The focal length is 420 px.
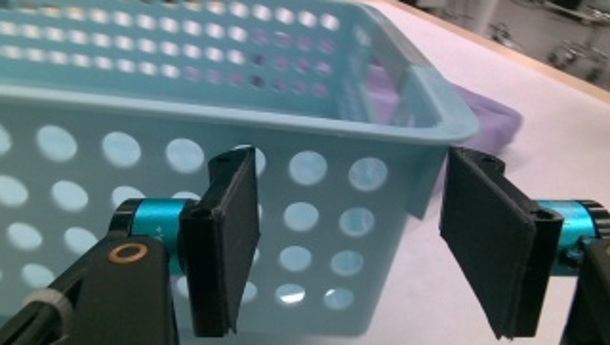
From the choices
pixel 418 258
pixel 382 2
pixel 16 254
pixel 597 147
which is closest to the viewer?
pixel 16 254

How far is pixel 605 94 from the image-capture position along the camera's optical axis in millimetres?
565

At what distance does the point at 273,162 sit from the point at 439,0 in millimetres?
2831

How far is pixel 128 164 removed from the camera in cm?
11.4

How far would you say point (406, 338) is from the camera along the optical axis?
0.619 feet

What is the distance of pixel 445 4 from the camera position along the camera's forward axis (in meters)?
2.70

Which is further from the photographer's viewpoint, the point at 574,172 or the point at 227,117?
the point at 574,172

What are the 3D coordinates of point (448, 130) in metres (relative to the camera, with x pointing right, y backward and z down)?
(0.040, -0.113, -0.011)

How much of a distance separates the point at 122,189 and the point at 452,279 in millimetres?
177

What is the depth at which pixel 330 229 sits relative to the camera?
0.430 ft

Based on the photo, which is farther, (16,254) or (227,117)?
(16,254)

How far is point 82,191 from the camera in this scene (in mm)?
120

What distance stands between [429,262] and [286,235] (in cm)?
12.9

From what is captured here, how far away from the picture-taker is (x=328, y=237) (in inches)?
5.24

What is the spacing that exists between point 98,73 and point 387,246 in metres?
0.24

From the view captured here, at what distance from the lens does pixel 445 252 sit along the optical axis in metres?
0.24

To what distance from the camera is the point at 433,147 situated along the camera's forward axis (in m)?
0.11

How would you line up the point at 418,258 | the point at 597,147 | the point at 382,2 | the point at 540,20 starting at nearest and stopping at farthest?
the point at 418,258 < the point at 597,147 < the point at 382,2 < the point at 540,20

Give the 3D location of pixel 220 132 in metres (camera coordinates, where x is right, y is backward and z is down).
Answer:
(-0.022, -0.107, -0.010)

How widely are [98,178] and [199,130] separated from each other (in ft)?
0.11

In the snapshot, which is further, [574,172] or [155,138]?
[574,172]

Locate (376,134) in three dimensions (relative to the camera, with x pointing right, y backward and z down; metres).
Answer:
(0.018, -0.105, -0.010)

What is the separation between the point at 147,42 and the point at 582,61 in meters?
3.37
